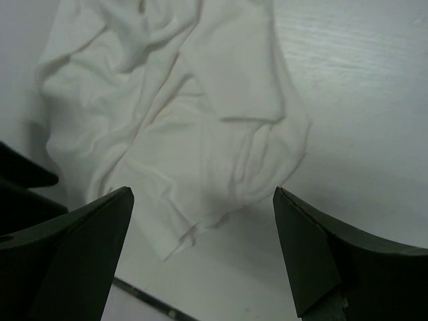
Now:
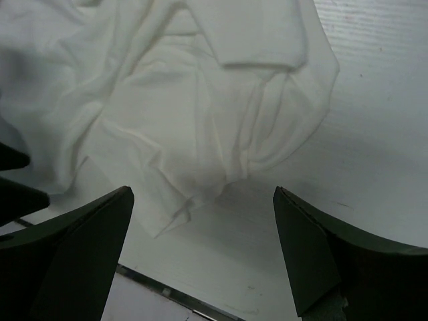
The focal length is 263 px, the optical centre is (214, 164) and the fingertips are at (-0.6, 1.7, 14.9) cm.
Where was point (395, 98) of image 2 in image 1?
[356, 145]
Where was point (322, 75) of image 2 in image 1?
[297, 127]
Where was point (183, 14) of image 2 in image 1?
[192, 81]
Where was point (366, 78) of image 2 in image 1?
[332, 129]
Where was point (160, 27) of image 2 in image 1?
[174, 91]
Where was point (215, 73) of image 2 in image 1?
[214, 124]
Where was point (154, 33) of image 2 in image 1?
[170, 94]
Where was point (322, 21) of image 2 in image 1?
[296, 87]
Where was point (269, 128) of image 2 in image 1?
[258, 167]
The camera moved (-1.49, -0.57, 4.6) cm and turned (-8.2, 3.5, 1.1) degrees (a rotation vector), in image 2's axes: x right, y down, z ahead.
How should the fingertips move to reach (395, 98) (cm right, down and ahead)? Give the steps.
In image 1: (356, 145)
Lens distortion: small
Without the rotation = (356, 145) rotated by (8.2, -3.5, -1.1) degrees = (338, 105)
Disparity in x = 338 − 395 = -57 px
Pixels from centre = 338 − 214 = 124 px
Depth = (focal length × move right − pixels from centre × move ahead) ÷ disparity = (263 × (-1.49) − 124 × 4.6) ÷ (-57) = (-391.87 − 570.4) ÷ (-57) = -962.27 ÷ (-57) = 16.9 cm
Right of the camera ≈ 11.8 cm
Down from the camera ≈ -4.3 cm
From the fingertips = (right, down, depth) − fingertips = (11.8, -4.3, 16.9) − (-0.6, 1.7, 14.9) = (12.4, -6.0, 2.0) cm
Is that point where the fingertips would close? no
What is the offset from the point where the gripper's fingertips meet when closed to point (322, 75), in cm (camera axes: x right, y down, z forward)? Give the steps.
In image 1: (297, 127)
Lens distortion: small
Without the rotation = (297, 127) rotated by (8.2, -3.5, -1.1) degrees = (281, 87)
Disparity in x = 281 − 322 = -41 px
Pixels from centre = 281 − 214 = 67 px
Depth = (focal length × move right − pixels from centre × move ahead) ÷ disparity = (263 × (-1.49) − 67 × 4.6) ÷ (-41) = (-391.87 − 308.2) ÷ (-41) = -700.07 ÷ (-41) = 17.1 cm
Right of the camera = (x − centre x) × depth ÷ focal length = (322 − 214) × 17.1 ÷ 263 = 7.0 cm
Down from the camera = (y − centre y) × depth ÷ focal length = (75 − 164) × 17.1 ÷ 263 = -5.8 cm
From the fingertips = (right, down, depth) − fingertips = (7.0, -5.8, 17.1) − (-0.6, 1.7, 14.9) = (7.6, -7.5, 2.2) cm
Is that point where the fingertips would close? no
